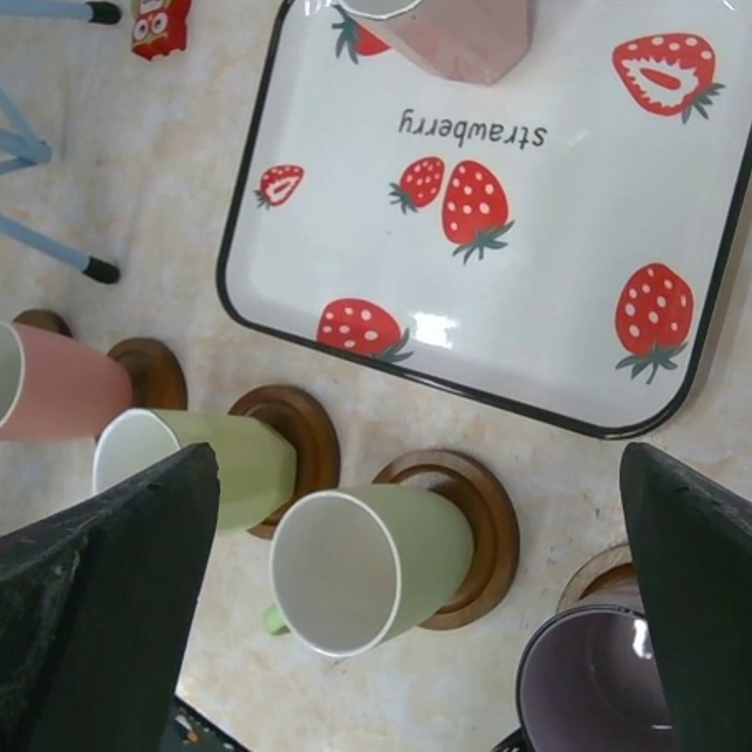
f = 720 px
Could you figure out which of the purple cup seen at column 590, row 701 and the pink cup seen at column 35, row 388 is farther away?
The pink cup.
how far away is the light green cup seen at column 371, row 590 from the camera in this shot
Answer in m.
Approximately 0.392 m.
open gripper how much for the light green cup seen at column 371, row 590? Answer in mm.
Approximately 110 mm.
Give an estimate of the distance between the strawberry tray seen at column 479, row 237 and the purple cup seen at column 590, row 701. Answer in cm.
Approximately 27.1 cm.
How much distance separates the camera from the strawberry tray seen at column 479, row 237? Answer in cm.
Approximately 45.0 cm.
